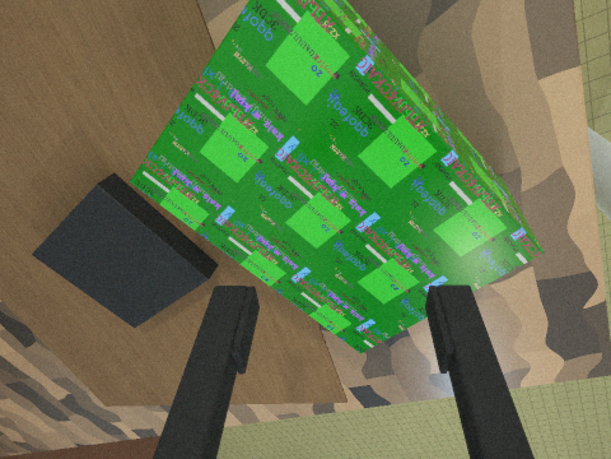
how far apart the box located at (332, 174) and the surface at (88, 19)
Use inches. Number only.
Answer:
7.8
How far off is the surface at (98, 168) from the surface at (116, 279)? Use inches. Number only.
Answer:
4.0
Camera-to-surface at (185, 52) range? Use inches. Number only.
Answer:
9.6
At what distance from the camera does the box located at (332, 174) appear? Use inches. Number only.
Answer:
7.0
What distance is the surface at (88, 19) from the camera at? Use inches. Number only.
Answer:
9.7
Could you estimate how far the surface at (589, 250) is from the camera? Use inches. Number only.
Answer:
10.2
